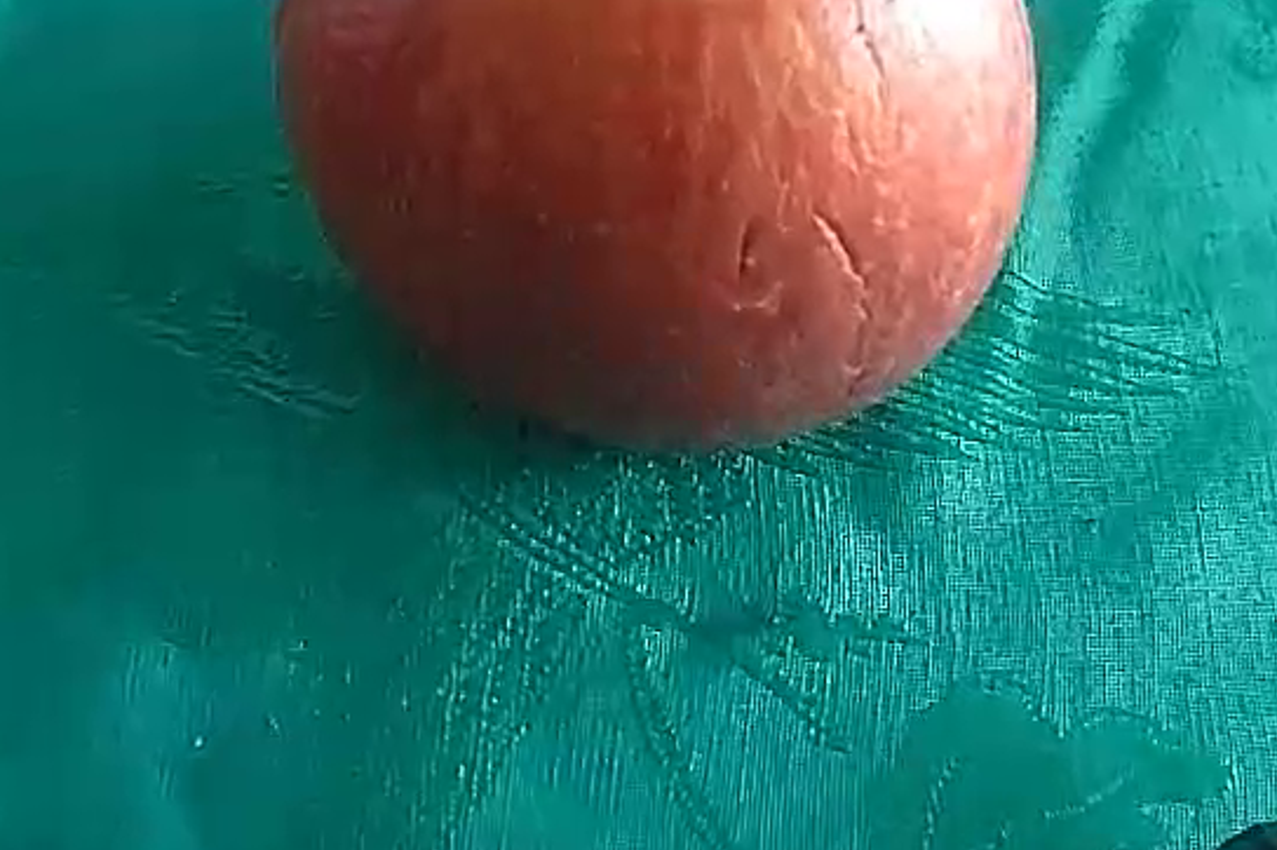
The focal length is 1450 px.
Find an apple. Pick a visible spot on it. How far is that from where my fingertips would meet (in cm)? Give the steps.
Where the fingertips would meet: at (584, 814), depth: about 12.9 cm
Apple: at (660, 99), depth: about 9.6 cm
Ahead = object depth - fingertip depth = 9.6 - 12.9 = -3.3 cm
Right of the fingertips: about 0.5 cm
Down from the fingertips: about -5.8 cm
Straight-line distance = sqrt(ahead^2 + right^2 + down^2) = sqrt((-3.3)^2 + 0.5^2 + (-5.8)^2) = 6.7 cm
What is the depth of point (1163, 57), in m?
0.167
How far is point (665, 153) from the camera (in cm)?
9.7
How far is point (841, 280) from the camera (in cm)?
10.5
